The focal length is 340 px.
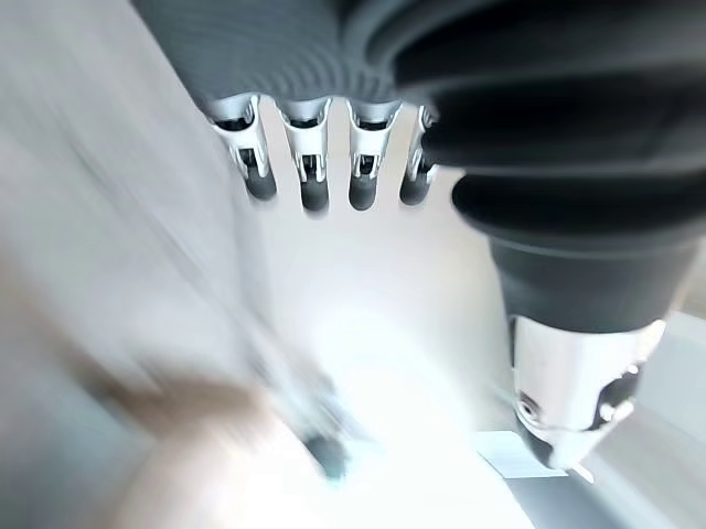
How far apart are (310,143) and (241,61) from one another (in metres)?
0.067

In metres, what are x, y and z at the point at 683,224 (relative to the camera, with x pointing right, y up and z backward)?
(0.059, 0.011, -0.063)

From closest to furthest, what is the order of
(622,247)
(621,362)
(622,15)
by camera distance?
(622,15)
(622,247)
(621,362)

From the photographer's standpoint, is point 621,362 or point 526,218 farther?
point 621,362

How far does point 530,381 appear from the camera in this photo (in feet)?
0.427

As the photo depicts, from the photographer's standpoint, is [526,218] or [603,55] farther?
[526,218]

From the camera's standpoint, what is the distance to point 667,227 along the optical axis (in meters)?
0.064

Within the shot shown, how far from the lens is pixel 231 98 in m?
0.098

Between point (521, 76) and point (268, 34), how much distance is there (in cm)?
5.0

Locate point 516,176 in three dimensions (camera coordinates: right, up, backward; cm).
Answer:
(3.5, 2.4, -7.7)

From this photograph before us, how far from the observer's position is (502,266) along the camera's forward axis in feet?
0.328

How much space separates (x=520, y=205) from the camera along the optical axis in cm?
7.9

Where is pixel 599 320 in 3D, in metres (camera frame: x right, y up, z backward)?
(0.066, -0.010, -0.095)

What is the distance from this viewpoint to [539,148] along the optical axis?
6.3cm

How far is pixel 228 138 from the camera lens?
0.128 meters

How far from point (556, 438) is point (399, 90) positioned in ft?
0.481

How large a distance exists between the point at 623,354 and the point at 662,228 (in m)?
0.054

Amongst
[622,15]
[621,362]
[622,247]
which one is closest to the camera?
[622,15]

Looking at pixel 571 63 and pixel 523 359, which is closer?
pixel 571 63

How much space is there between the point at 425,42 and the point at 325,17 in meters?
0.026

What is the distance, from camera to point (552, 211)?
7.5 cm

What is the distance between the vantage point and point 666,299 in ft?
0.282

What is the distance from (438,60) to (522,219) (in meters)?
0.038
